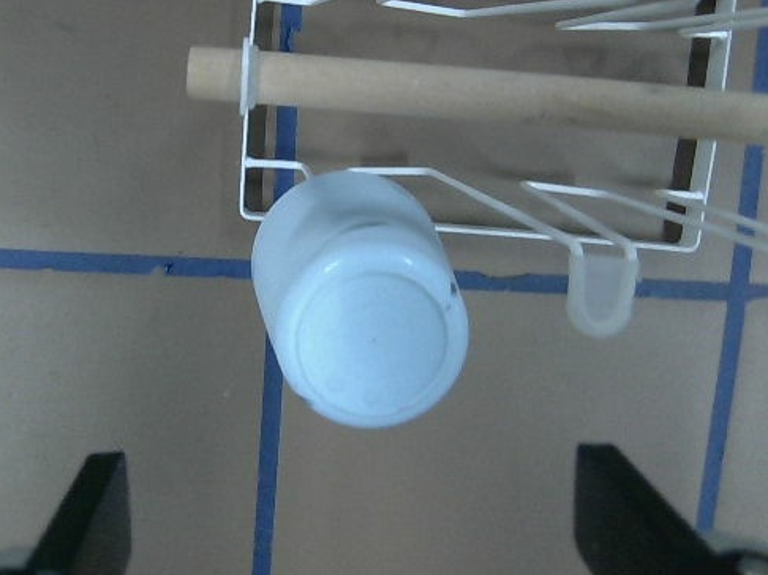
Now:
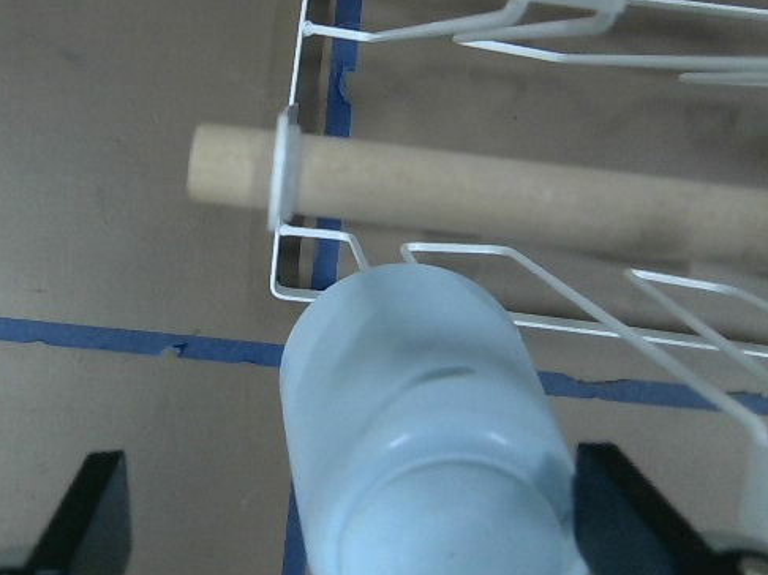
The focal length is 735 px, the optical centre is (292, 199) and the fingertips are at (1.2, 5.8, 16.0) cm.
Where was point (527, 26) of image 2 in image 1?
out of view
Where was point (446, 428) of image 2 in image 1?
[368, 254]
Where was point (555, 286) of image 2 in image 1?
[466, 191]
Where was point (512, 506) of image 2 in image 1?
[414, 304]
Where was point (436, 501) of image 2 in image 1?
[362, 302]
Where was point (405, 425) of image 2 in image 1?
[339, 254]
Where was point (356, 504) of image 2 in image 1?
[307, 307]
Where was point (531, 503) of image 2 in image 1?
[427, 301]
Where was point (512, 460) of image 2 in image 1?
[414, 272]
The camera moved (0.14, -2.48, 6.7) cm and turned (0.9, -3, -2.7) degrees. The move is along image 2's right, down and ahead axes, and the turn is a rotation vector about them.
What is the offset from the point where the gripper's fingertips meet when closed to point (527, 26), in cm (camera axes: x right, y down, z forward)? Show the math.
In image 1: out of view, so can't triangulate
Estimated depth: about 27.7 cm
Right of the camera = (x - centre x) * depth / focal length = (527 - 292) * 27.7 / 735 = 8.9 cm
Down from the camera = (y - centre y) * depth / focal length = (26 - 199) * 27.7 / 735 = -6.5 cm
Offset = (right, down, depth) - fingertips = (8.9, -6.5, 27.7) - (1.2, 5.8, 16.0) = (7.7, -12.3, 11.7) cm
Between the fingers? no
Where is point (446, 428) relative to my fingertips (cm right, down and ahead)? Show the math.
In image 1: (368, 254)
Lens distortion: small
Without the rotation = (368, 254) rotated by (-0.9, 3, 2.7) degrees = (404, 270)
Disparity in y = 270 - 428 = -158 px
Pixels from centre = 270 - 199 = 71 px
Depth = (focal length * move down - pixels from centre * move ahead) / disparity = (735 * (-2.48) - 71 * 6.7) / (-158) = (-1822.8 - 475.7) / (-158) = -2298.5 / (-158) = 14.5 cm
Right of the camera = (x - centre x) * depth / focal length = (446 - 292) * 14.5 / 735 = 3.0 cm
Down from the camera = (y - centre y) * depth / focal length = (428 - 199) * 14.5 / 735 = 4.5 cm
Offset = (right, down, depth) - fingertips = (3.0, 4.5, 14.5) - (1.2, 5.8, 16.0) = (1.8, -1.3, -1.5) cm
Between the fingers? maybe
